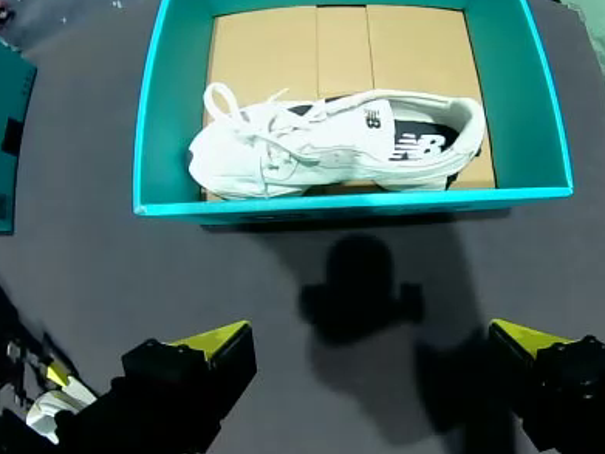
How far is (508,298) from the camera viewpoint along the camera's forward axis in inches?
13.43

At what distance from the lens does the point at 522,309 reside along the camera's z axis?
339 millimetres

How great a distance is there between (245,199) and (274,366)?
0.196m

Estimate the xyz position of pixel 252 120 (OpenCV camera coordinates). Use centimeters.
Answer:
(-4.8, -9.6, 28.9)

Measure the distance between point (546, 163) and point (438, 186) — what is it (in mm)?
112

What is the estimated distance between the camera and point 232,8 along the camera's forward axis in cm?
37.0

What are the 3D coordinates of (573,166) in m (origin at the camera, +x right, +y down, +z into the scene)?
(0.373, -0.083, 0.338)

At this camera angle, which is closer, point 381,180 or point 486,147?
point 381,180

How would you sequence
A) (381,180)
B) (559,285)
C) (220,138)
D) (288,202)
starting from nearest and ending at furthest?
1. (288,202)
2. (381,180)
3. (220,138)
4. (559,285)

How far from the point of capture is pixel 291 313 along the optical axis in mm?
363

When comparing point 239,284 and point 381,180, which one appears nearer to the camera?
point 381,180

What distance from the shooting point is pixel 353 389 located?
35.4 cm

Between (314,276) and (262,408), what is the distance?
0.599 ft

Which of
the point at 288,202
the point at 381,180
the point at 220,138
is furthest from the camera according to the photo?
the point at 220,138

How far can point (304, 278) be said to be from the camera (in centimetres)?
36.3

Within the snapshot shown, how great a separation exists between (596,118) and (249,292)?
56.4cm

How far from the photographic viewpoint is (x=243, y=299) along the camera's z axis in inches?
14.51

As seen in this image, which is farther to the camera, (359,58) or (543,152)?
(359,58)

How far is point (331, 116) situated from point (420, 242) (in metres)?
0.179

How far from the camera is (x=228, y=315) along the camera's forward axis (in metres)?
0.369

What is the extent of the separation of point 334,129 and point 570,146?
35.7 cm

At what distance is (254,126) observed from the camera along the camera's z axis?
0.898 feet

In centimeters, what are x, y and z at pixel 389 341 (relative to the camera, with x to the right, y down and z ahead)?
(9.5, 13.3, 35.2)
